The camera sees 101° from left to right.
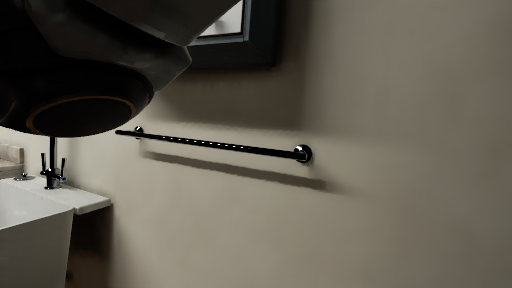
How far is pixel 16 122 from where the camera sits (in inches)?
4.75

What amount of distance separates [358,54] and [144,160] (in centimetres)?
72.3

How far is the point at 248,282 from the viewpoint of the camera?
24.01 inches

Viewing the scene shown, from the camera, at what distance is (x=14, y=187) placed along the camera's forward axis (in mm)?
865

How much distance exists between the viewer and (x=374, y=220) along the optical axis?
48.1 cm

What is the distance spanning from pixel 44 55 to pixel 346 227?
56.4cm

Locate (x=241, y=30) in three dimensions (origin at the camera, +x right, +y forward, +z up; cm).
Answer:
(-2.7, 39.3, 21.0)

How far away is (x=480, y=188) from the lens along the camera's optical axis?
409 millimetres

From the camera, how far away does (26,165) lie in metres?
1.053

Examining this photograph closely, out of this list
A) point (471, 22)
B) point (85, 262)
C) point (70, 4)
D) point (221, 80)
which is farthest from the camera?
point (85, 262)

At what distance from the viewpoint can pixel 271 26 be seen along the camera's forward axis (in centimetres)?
49.2

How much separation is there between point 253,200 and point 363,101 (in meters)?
0.372

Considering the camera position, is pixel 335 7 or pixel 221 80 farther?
pixel 221 80

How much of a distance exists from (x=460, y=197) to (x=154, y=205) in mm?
826

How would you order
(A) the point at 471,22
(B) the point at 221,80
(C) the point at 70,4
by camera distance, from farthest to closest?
1. (B) the point at 221,80
2. (A) the point at 471,22
3. (C) the point at 70,4

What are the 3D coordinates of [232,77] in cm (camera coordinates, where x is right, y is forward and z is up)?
(-6.6, 60.0, 18.8)

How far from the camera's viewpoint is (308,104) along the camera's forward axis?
0.524 m

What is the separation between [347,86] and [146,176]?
0.691 metres

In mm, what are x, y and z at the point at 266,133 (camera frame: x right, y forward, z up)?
(28, 569, 28)

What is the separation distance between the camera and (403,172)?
456 millimetres

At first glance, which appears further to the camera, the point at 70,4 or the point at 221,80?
the point at 221,80

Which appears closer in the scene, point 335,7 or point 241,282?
point 335,7

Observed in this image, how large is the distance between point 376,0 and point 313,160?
37.6 centimetres
